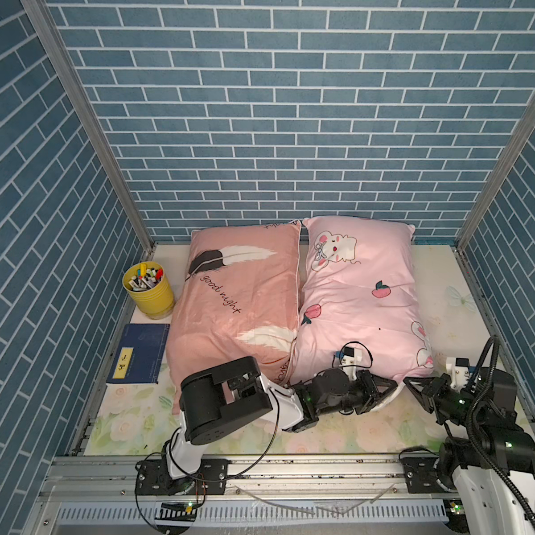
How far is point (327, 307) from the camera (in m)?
0.897
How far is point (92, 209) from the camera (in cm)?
92.7
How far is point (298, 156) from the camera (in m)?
0.998
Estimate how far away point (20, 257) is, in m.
0.680
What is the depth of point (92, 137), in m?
0.918
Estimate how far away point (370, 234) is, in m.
1.157
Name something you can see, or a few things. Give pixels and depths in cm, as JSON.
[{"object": "dark blue notebook", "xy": [137, 359], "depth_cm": 93.2}, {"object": "yellow pen cup", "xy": [146, 281], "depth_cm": 94.5}]
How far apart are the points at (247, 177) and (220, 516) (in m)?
0.900
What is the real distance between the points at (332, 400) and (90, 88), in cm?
96.7
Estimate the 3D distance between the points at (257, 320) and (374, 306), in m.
0.327
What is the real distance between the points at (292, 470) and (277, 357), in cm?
26.2
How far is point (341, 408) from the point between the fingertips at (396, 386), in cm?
15.0
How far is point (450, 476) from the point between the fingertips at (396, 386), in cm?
19.7
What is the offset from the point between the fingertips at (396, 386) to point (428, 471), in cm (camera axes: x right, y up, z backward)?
6.6, -18.5, 2.3
